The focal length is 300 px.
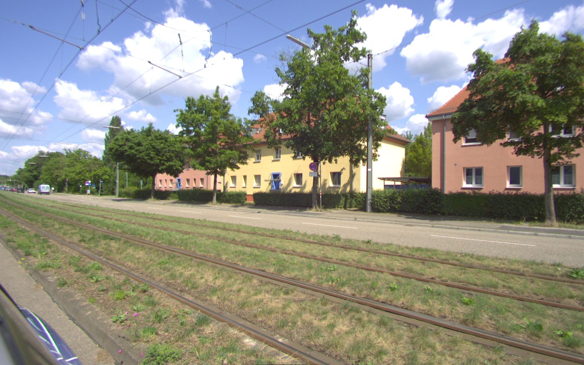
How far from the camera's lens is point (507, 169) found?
1931 cm

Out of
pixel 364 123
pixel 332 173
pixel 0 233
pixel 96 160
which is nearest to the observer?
pixel 0 233

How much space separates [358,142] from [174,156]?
87.4 ft

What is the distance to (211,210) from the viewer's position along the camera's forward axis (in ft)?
88.1

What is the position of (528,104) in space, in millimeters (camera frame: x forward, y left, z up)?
(12416, -9852, 3061)

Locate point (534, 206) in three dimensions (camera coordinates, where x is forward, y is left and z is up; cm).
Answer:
(1499, -1220, -120)

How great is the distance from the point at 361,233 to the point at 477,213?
30.9 ft

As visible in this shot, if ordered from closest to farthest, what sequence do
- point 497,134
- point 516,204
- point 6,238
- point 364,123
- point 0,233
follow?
point 6,238 < point 0,233 < point 497,134 < point 516,204 < point 364,123

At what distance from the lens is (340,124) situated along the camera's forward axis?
21275mm

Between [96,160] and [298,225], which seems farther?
[96,160]

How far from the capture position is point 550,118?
498 inches

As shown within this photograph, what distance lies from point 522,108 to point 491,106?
125cm

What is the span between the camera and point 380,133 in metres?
21.5

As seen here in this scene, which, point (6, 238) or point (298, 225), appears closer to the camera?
point (6, 238)

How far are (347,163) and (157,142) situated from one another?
25.6 meters

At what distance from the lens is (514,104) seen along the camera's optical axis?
42.8 ft

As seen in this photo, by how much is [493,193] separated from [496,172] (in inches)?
51.5

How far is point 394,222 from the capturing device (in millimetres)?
16456

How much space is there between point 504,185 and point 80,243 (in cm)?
2238

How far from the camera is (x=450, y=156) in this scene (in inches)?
840

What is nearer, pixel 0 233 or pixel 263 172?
pixel 0 233

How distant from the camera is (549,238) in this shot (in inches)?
449

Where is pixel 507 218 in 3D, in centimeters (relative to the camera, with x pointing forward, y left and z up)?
(1584, -1150, -188)
